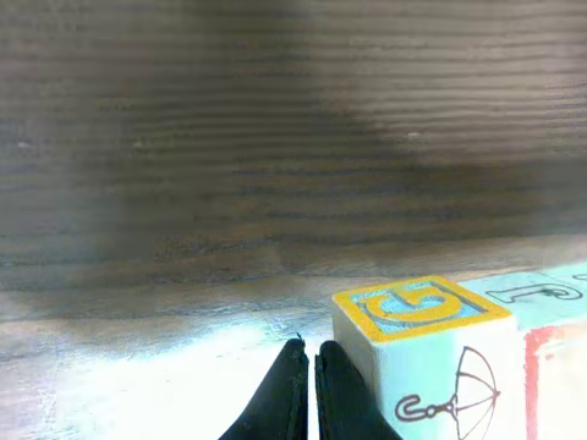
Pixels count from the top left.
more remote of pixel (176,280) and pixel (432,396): Pixel (176,280).
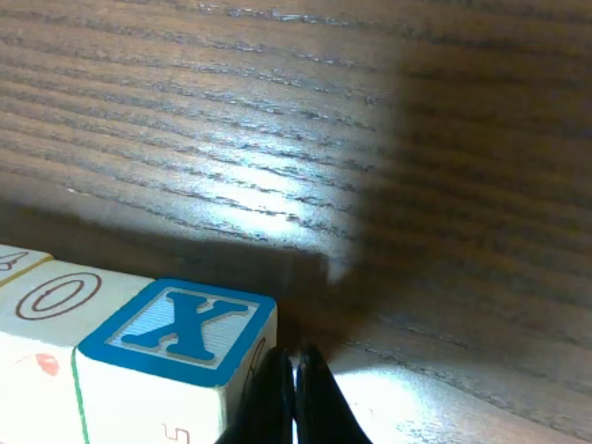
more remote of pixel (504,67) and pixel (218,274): Pixel (218,274).
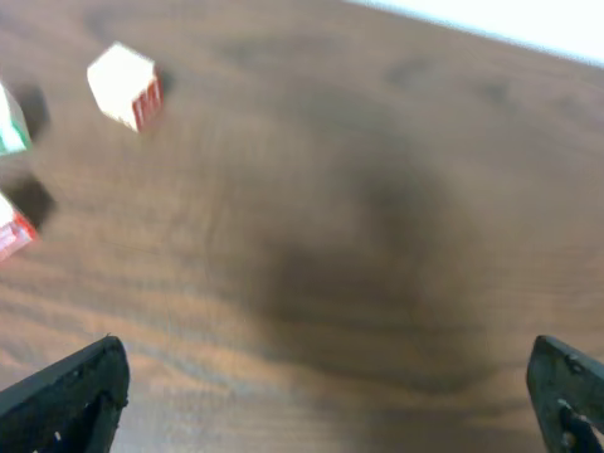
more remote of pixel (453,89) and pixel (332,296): Pixel (453,89).
